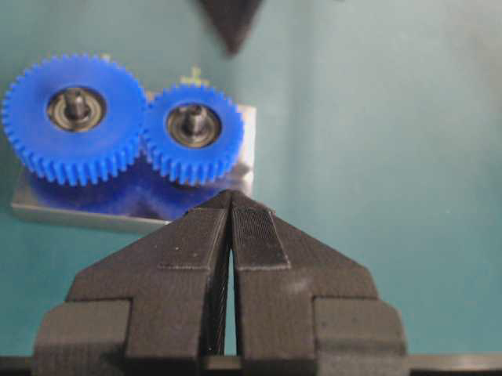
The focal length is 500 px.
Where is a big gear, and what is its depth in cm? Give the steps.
Location: (75, 117)
Opposite edges: (64, 184), (80, 55)
Span in pixels = √((80 - 64)² + (184 - 55)²) = 130 px
Real span ≈ 8.2 cm
Distance = focal length × real span / span in pixels = 500 × 8.2 / 130 = 31.5 cm
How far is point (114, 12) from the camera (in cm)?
41.6
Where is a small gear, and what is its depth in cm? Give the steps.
Location: (194, 133)
Opposite edges: (143, 133), (243, 137)
Span in pixels = √((243 - 143)² + (137 - 133)²) = 100 px
Real span ≈ 5.9 cm
Distance = focal length × real span / span in pixels = 500 × 5.9 / 100 = 29.5 cm
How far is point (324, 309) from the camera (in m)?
0.078
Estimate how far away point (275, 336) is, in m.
0.075
